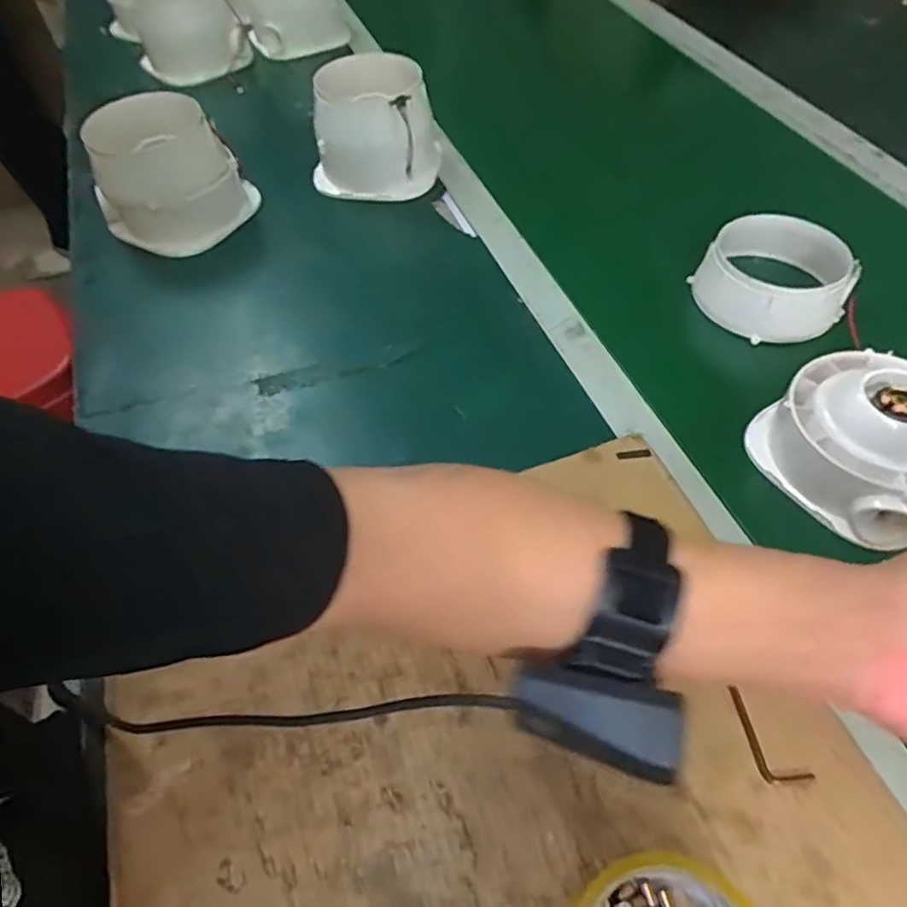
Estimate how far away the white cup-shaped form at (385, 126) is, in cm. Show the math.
Edge pixels: (376, 51), (376, 201)
Actual size ≈ 16.6 cm
Size in pixels = 201 − 51 = 150 px
Focal length ≈ 640 px
Distance from the camera = focal length × actual size / size in pixels = 640 × 16.6 / 150 = 70.8 cm
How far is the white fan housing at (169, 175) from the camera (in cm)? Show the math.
Edge pixels: (110, 101), (210, 249)
Actual size ≈ 19.5 cm
Size in pixels = √((210 − 110)² + (249 − 101)²) = 179 px
Distance from the camera = focal length × actual size / size in pixels = 640 × 19.5 / 179 = 69.7 cm
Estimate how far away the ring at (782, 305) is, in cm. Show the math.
Edge pixels: (687, 279), (859, 279)
Actual size ≈ 15.6 cm
Size in pixels = 859 − 687 = 172 px
Distance from the camera = focal length × actual size / size in pixels = 640 × 15.6 / 172 = 58.0 cm
